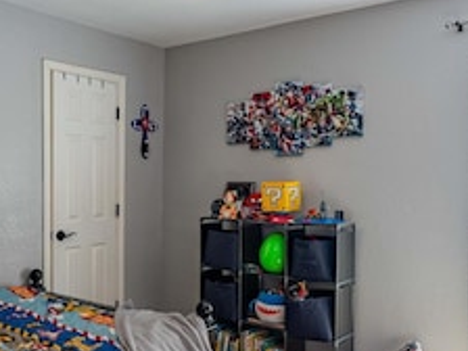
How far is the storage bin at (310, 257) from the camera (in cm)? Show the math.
Opposite edges: (289, 259), (335, 259)
Physical size ≈ 29.2 cm
Size in the image = 335 - 289 = 46 px
Focal length ≈ 550 px
Depth = focal length · physical size / size in the image = 550 · 29.2 / 46 = 349.1 cm
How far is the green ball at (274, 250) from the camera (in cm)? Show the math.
Opposite edges: (274, 231), (271, 273)
Physical size ≈ 28.7 cm
Size in the image = √((274 - 271)² + (273 - 231)²) = 42 px
Depth = focal length · physical size / size in the image = 550 · 28.7 / 42 = 375.8 cm
